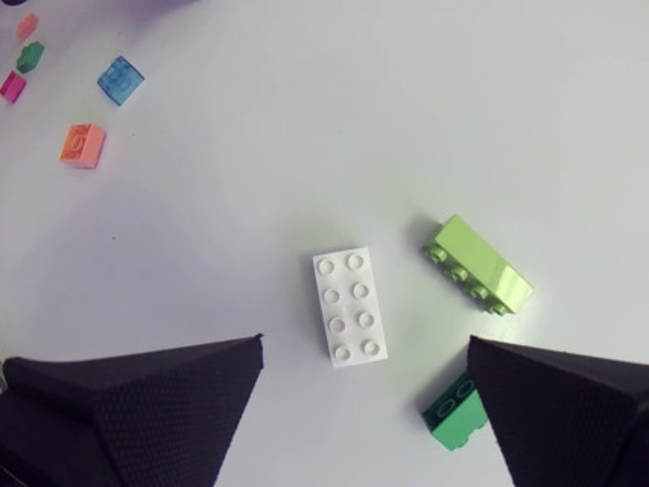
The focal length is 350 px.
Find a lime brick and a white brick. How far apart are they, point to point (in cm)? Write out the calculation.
Lime brick: at (479, 264), depth ≈ 18.0 cm
White brick: at (354, 306), depth ≈ 18.7 cm
Gap across the image ≈ 7.1 cm
Depth gap = 18.7 − 18.0 = 0.7 cm
Straight-line distance = √(gap across the image² + depth gap²) = √(7.1² + 0.7²) = 7.1 cm
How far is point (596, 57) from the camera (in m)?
0.235
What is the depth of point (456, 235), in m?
0.181
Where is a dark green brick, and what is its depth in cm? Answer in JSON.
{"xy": [453, 414], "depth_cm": 17.1}
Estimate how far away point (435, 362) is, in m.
0.204
